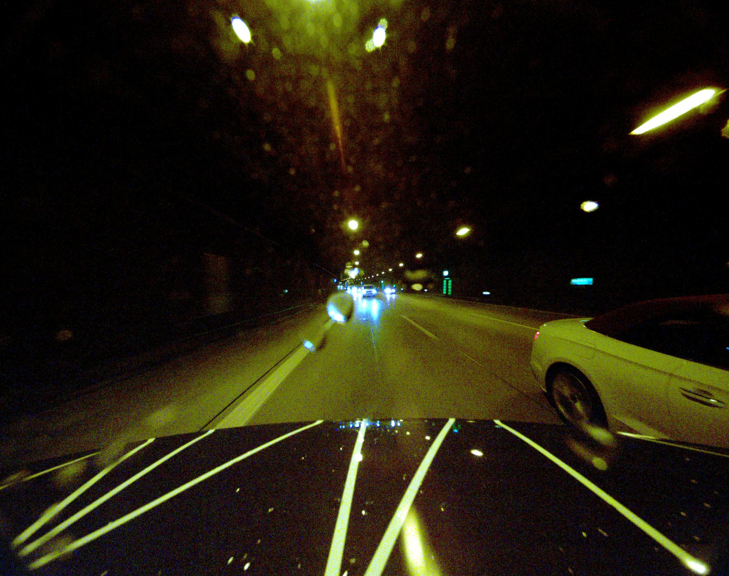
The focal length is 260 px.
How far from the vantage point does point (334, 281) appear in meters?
54.2

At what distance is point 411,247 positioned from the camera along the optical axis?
2222cm

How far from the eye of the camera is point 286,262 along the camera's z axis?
17359 mm

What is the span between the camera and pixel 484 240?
18936 mm

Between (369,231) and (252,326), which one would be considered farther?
(369,231)

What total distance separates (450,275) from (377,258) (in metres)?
9.27

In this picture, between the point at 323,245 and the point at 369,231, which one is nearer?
the point at 369,231

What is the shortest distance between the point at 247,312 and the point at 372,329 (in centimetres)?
576

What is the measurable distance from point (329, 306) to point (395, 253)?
28.8ft

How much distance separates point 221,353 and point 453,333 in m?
7.10

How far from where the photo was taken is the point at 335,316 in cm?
1497

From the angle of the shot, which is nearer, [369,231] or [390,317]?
[390,317]

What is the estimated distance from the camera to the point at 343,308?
2006 cm

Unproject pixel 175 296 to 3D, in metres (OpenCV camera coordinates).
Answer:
(-5.31, 0.17, 7.16)

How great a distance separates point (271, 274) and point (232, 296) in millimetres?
4542

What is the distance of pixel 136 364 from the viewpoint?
561 centimetres

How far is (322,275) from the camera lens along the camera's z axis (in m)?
32.5

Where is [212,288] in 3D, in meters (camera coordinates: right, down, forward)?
(-5.31, -0.09, 8.89)

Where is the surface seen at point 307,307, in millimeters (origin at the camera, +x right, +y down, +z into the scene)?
(-4843, 1351, 21295)

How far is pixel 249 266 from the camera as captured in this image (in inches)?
464

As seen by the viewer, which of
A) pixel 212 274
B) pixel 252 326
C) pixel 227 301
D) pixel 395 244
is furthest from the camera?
pixel 395 244

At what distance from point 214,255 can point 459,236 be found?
47.2 feet

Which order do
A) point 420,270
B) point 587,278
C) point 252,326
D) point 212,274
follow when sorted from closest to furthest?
point 212,274
point 252,326
point 587,278
point 420,270
